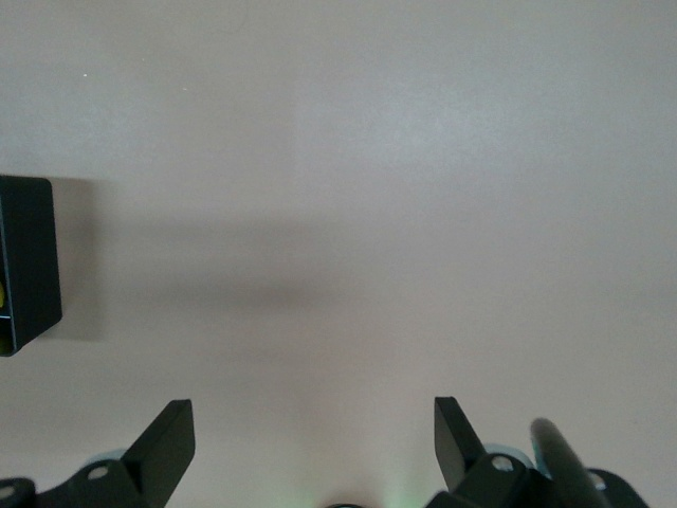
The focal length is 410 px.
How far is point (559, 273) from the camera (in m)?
0.594
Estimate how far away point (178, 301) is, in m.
0.624
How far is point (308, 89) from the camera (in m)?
0.554
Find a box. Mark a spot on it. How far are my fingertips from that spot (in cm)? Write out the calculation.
Where the fingertips would meet: pixel (314, 404), depth ≈ 16.4 cm
Box: pixel (26, 254), depth ≈ 54.1 cm
Forward = object depth - fingertip depth = 54.1 - 16.4 = 37.7 cm
Right of the fingertips ≈ -40.8 cm
Down from the fingertips ≈ -6.1 cm
Straight-line distance = √(forward² + right² + down²) = √(37.7² + (-40.8)² + (-6.1)²) = 55.9 cm
